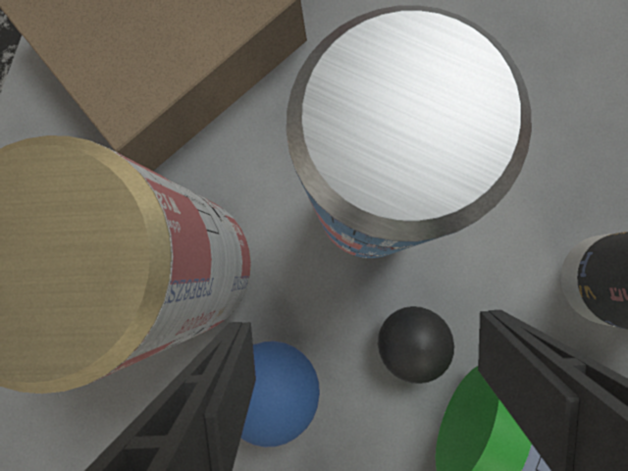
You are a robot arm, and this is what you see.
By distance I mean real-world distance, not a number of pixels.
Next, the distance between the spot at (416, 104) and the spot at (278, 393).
Roughly 13.1 cm
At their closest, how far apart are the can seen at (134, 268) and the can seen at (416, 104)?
Roughly 4.0 cm
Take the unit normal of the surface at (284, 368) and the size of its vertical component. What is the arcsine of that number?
Roughly 42°
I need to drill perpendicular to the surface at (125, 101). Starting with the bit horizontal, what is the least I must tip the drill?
Roughly 90°
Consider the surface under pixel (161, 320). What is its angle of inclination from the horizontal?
Roughly 90°
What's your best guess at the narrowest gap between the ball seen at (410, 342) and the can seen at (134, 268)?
Roughly 7.0 cm
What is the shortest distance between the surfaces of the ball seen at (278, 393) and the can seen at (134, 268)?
Roughly 1.8 cm
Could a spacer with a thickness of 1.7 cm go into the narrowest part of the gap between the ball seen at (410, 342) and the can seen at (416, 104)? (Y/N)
Y
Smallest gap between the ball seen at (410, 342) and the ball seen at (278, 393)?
Roughly 3.1 cm
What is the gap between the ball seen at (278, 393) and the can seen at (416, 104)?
Roughly 5.2 cm
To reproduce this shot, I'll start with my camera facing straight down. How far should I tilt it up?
Roughly 6°
